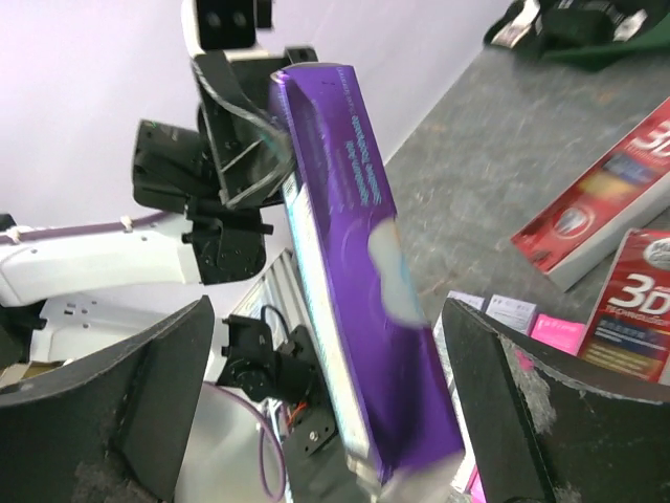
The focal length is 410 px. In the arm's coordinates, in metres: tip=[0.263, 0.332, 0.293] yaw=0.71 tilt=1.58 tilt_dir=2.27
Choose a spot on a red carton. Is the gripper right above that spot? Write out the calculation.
Red carton: at (620, 194)
Spot straight below the gripper: (391, 344)
Error right in the image ≈ 0.105 m
Error up in the image ≈ 0.177 m
Image right, in the arm's axes = (cos(yaw), sin(yaw)) = (cos(0.71), sin(0.71)) = (0.758, 0.652)
Image up, in the arm's axes = (-sin(yaw), cos(yaw)) = (-0.652, 0.758)
Move = error right · image right + error up · image up = 0.105 · (0.758, 0.652) + 0.177 · (-0.652, 0.758) = (-0.036, 0.203) m
New position = tip + move = (0.263, 0.332) + (-0.036, 0.203) = (0.227, 0.535) m
Distance to move = √((-0.036)² + 0.203²) = 0.206 m
Lined up (within 0.02 m)? 0.206 ≥ 0.02, so no
